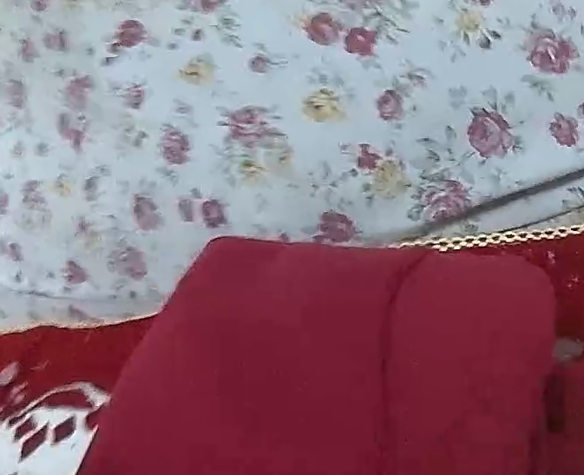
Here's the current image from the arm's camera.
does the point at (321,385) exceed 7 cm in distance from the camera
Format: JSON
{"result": true}

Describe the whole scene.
A folded, plain dark red cloth lies in the foreground. Behind it is a pale fabric printed with pink and yellow roses and green-grey leaves. Parts of a red surface with a white pattern and a gold-coloured trim show around the cloth.

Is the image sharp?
No, it's somewhat soft and blurry.

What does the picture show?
It shows a folded dark red cloth in front of a pale floral fabric, with a red and white patterned surface partly visible.

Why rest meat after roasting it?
Resting helps the meat keep its juices when it is cut.

